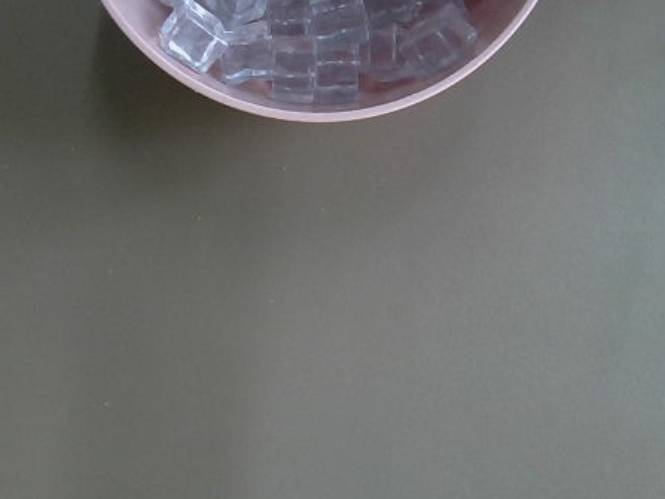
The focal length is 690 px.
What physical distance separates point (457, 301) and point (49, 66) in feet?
0.81

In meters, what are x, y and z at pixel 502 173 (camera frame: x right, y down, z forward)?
(0.088, -0.040, 0.359)

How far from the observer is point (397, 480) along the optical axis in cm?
36.4

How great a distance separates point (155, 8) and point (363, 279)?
16.7 cm

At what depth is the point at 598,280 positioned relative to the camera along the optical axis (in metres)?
0.36

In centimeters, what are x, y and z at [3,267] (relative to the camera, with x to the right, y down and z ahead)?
(-17.1, 0.9, 35.2)

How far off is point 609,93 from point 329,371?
0.671ft

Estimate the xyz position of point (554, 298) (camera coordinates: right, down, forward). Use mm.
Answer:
(114, 25, 363)

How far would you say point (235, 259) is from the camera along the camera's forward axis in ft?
1.17

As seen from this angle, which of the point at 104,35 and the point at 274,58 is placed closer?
the point at 274,58

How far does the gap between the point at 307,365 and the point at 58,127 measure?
0.18 metres

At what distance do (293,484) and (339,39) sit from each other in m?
0.22

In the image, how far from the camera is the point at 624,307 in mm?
364

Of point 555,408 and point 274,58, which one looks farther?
point 555,408

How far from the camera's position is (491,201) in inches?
14.17

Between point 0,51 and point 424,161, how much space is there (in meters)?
0.23

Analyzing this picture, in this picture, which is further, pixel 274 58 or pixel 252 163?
pixel 252 163

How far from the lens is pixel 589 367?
1.198 ft

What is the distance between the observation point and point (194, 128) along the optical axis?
0.35 metres

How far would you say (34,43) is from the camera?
0.35 metres

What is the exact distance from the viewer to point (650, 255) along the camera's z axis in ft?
1.19
